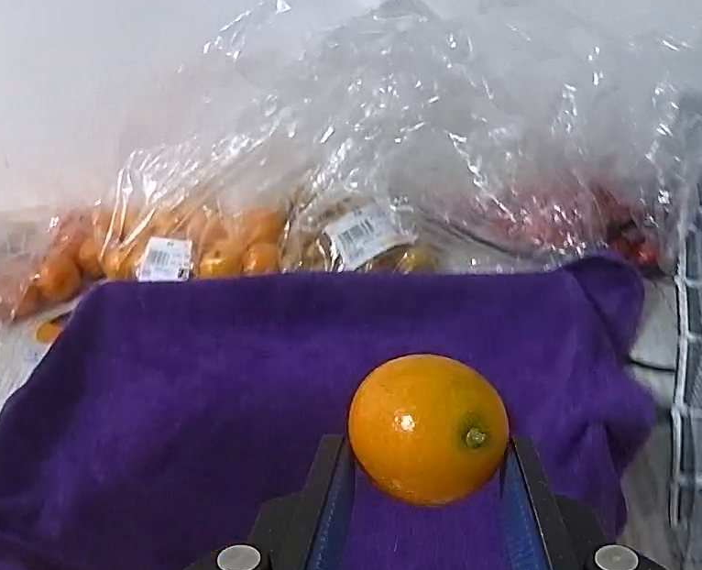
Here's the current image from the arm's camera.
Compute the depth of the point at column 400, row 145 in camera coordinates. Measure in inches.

15.1

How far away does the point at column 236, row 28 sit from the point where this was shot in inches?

13.0

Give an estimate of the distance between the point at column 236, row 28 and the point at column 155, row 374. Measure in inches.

8.9

